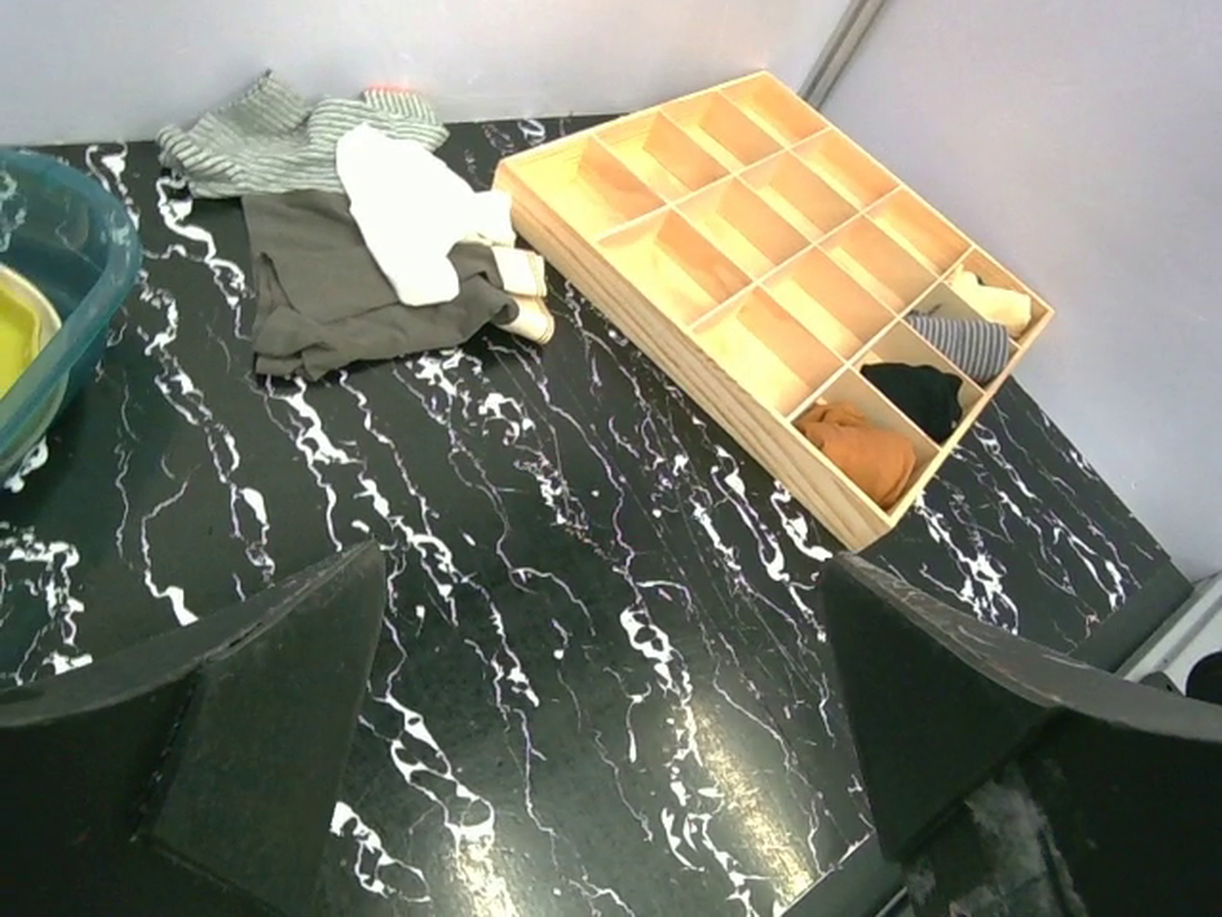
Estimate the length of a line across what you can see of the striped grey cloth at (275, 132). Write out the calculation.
Actual size ≈ 22.7 cm
Edges: (157, 138), (441, 125)
Apparent size = √((441 - 157)² + (138 - 125)²) = 284 px
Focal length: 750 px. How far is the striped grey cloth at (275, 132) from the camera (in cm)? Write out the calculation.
Depth = focal length · actual size / apparent size = 750 · 22.7 / 284 = 59.9 cm
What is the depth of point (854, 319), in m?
0.73
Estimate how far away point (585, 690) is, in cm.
46.7
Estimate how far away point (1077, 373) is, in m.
0.83
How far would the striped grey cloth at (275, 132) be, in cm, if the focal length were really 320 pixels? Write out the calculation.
Depth = focal length · actual size / apparent size = 320 · 22.7 / 284 = 25.6 cm
